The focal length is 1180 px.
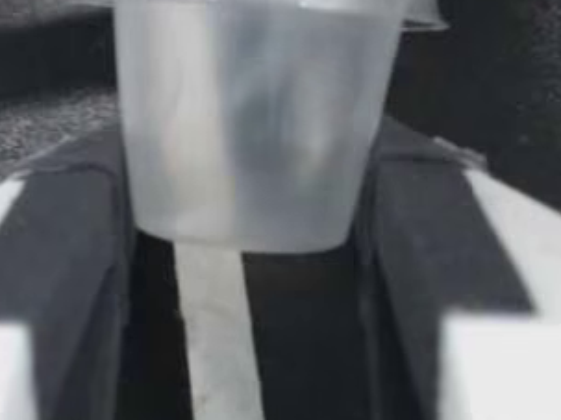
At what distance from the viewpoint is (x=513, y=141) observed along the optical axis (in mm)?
153

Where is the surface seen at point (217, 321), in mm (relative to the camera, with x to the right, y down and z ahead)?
(-8, 14, 148)

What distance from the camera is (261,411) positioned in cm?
14.8

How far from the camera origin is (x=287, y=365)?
0.15 meters

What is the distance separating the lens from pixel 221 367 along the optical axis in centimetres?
14.8

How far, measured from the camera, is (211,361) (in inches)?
5.83

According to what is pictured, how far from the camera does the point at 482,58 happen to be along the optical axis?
0.513 ft

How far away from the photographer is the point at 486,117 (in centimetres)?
15.5

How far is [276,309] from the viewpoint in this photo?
5.91 inches

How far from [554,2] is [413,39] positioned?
19 millimetres

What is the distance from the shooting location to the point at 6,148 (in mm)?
160

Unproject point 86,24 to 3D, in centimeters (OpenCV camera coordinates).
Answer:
(-2.7, -2.6, 16.3)

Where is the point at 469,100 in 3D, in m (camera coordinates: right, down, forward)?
(0.025, -0.014, 0.155)
